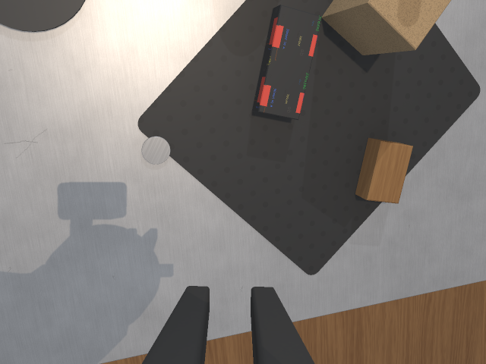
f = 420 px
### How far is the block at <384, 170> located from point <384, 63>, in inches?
The distance is about 4.3 in.

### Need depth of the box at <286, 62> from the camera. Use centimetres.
37.3 cm or so.

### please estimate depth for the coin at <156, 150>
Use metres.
That's 0.382 m.

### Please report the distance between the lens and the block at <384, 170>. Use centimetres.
It's 42.1 cm away.

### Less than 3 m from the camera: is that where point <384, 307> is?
Yes.

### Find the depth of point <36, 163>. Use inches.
The camera is 14.3 in from point <36, 163>.

